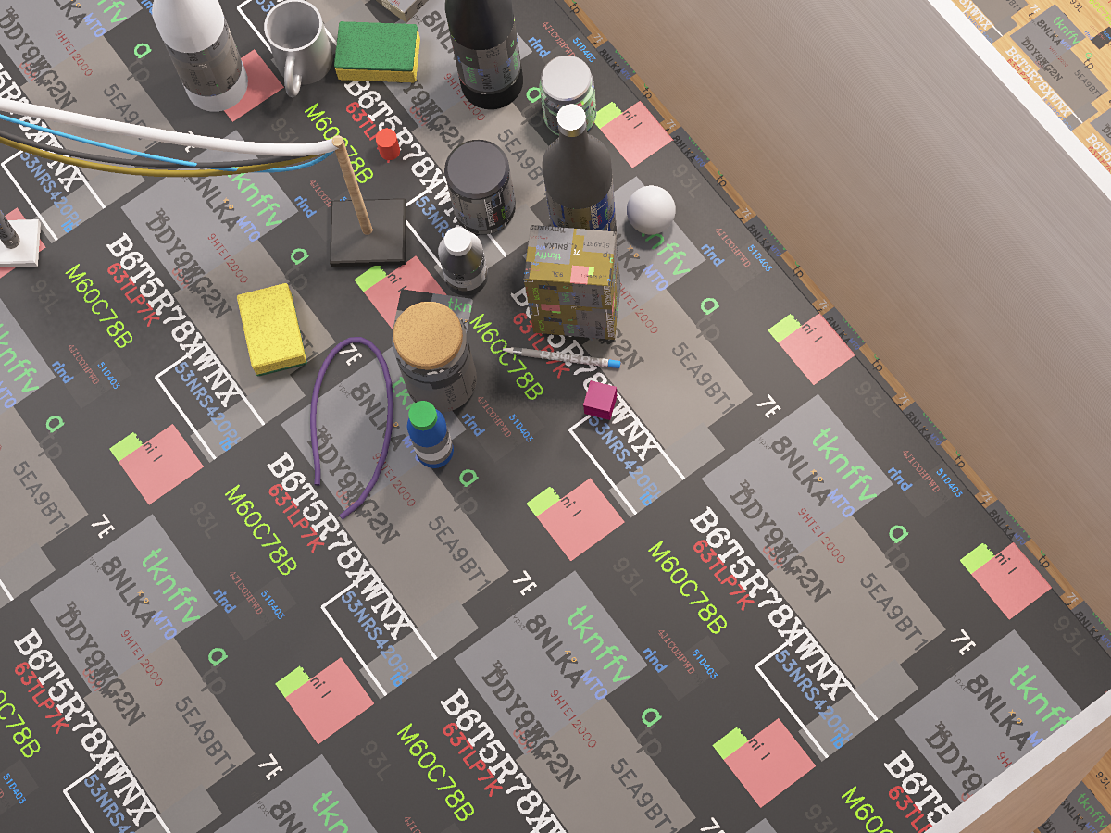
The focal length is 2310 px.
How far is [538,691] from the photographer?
8.336ft

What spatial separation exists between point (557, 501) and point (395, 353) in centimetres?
25.4

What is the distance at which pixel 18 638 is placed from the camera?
2595mm

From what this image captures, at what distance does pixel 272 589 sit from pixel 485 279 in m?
0.435

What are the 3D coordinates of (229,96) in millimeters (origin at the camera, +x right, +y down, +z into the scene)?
(-391, -383, 2773)

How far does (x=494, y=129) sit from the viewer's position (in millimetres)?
2767

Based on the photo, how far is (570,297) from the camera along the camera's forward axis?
8.402ft

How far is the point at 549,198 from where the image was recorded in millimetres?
2581

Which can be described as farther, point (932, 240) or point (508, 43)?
point (932, 240)

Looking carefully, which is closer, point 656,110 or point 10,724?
point 10,724

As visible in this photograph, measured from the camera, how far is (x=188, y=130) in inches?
109.87

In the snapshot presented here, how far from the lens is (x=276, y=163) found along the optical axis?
2.542 m

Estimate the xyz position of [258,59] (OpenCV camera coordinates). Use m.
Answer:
(-0.361, -0.434, 2.816)

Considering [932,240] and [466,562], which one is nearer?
[466,562]

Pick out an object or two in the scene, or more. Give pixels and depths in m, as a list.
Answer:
- cube [600, 400]: 2.615 m
- box [572, 281]: 2.520 m

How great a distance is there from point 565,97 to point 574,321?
26.2cm

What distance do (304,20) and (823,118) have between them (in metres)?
0.732

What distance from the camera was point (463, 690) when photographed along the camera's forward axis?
8.353 ft
